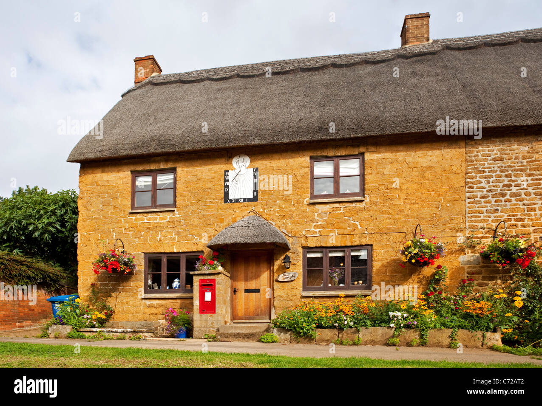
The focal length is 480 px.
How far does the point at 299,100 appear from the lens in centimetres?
1372

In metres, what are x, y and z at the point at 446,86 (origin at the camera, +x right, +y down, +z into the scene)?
(4.64, -3.08, 12.76)

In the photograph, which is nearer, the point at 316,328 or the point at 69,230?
the point at 316,328

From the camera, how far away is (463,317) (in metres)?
10.4

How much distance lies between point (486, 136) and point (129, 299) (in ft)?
33.5

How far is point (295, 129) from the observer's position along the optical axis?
12.5m

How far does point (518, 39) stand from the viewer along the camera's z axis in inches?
572

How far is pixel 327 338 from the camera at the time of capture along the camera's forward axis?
10.5 meters

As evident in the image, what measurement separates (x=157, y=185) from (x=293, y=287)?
484cm

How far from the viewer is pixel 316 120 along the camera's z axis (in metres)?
12.5

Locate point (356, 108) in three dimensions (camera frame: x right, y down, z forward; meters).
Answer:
(2.25, -2.47, 12.62)

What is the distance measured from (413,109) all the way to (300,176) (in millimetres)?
3311

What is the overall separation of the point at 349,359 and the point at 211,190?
22.2 ft

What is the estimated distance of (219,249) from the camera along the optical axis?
12.6 metres

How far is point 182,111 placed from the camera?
1451cm

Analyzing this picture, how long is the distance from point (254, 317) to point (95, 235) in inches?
203

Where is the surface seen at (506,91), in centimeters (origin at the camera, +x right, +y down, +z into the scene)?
(586, -279, 1202)

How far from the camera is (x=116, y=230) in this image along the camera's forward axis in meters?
13.6

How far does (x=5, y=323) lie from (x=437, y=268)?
1212cm
